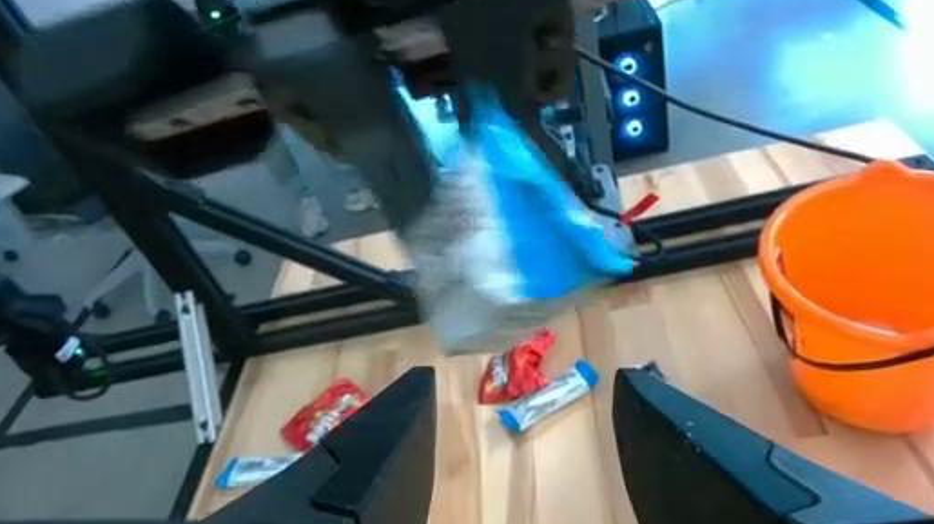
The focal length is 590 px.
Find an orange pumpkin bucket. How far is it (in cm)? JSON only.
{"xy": [896, 296], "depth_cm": 45.2}
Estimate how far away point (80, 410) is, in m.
2.021
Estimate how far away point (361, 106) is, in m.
0.136
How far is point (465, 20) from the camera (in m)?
0.126
